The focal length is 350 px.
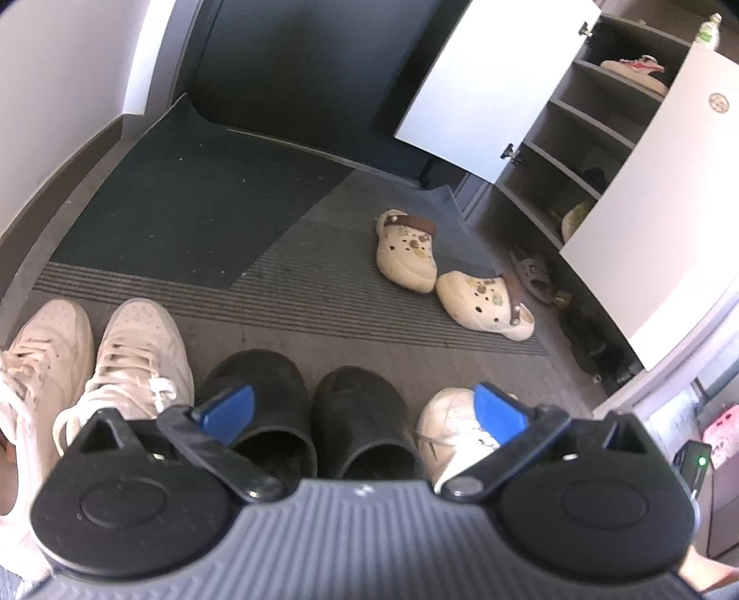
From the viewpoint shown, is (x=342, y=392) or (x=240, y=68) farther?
(x=240, y=68)

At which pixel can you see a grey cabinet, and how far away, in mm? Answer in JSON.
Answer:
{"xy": [568, 153], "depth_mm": 965}

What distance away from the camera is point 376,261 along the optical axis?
0.66 meters

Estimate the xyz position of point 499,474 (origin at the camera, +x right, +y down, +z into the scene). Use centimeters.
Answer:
(2.8, 3.5, 6.4)

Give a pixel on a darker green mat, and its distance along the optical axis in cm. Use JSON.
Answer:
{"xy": [185, 194], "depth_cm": 54.2}

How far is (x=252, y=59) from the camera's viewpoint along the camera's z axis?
728 millimetres

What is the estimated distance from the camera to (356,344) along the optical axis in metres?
0.48

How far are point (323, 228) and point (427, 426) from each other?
436 mm

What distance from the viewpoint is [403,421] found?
337mm

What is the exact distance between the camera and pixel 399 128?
848 millimetres

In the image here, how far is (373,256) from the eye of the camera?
2.177 ft

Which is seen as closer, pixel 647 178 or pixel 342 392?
pixel 342 392

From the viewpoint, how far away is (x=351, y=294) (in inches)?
21.79

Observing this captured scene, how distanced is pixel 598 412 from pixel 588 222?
1.509 feet

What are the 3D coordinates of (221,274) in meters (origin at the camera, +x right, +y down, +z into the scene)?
(-0.209, -0.052, 0.456)

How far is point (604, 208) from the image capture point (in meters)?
0.66

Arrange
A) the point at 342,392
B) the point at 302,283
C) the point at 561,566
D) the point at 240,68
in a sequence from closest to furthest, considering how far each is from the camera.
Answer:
the point at 561,566, the point at 342,392, the point at 302,283, the point at 240,68

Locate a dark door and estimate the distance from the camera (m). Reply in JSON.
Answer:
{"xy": [296, 69], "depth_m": 0.785}

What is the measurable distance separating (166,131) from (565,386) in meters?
1.09

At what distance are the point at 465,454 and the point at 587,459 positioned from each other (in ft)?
0.94

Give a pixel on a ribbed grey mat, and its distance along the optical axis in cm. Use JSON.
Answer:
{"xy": [287, 296], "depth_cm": 48.6}

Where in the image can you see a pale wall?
(56, 60)
